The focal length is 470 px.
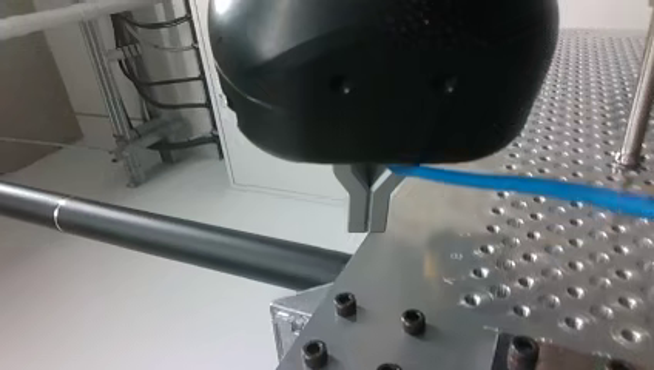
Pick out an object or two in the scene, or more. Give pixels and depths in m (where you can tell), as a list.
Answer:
- upright post (640,93)
- table (557,262): 0.224 m

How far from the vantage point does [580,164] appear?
1.027ft

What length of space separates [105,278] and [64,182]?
30.51 inches

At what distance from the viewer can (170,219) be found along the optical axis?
339 millimetres

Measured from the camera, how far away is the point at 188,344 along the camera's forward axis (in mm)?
1183

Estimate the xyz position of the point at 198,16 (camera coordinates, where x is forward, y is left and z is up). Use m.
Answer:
(1.498, 0.427, 0.585)

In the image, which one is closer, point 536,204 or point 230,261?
point 536,204

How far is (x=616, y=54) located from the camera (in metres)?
0.56

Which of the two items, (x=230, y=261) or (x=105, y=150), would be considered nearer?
(x=230, y=261)

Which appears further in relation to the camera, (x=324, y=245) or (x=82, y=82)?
(x=82, y=82)

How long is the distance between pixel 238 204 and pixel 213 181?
241 mm

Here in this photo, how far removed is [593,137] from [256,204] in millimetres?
1434

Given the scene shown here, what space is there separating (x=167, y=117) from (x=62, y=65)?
0.69 meters

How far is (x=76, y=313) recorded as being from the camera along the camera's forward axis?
51.64 inches

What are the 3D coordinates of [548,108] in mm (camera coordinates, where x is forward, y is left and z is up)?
(411, -188, 80)

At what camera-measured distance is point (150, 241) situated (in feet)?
1.09

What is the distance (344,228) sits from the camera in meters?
1.52

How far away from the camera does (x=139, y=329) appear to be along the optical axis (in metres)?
1.24
